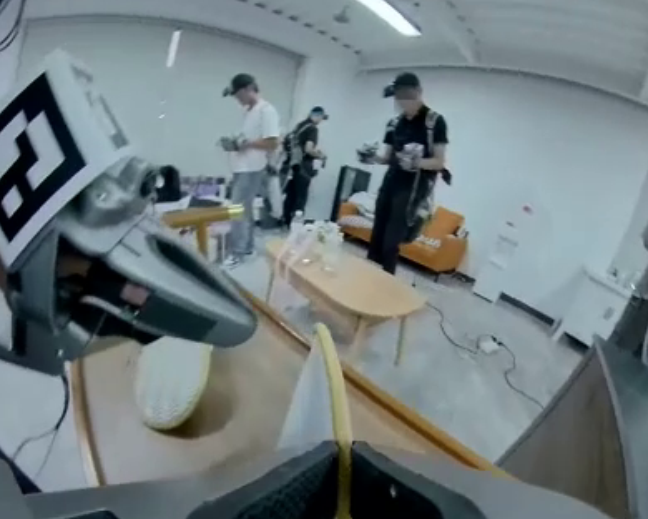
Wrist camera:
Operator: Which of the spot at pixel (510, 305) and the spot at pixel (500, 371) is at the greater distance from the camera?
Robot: The spot at pixel (510, 305)
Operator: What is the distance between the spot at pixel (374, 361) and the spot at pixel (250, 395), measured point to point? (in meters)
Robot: Approximately 1.20 metres
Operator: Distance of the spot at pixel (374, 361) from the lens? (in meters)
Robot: Approximately 1.32 metres
